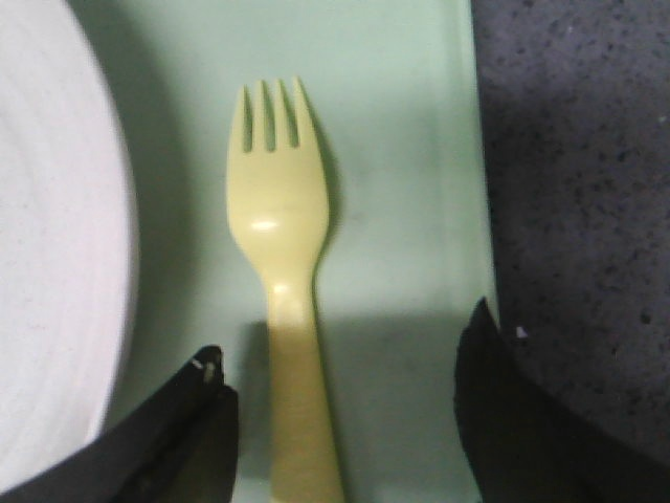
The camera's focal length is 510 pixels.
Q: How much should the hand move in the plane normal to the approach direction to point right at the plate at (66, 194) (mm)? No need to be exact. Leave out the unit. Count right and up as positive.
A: [-77, 32]
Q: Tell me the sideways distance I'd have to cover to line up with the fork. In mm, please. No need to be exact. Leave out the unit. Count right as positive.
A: -17
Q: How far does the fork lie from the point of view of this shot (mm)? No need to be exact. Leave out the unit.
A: 133
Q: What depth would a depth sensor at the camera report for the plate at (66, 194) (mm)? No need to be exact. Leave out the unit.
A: 144
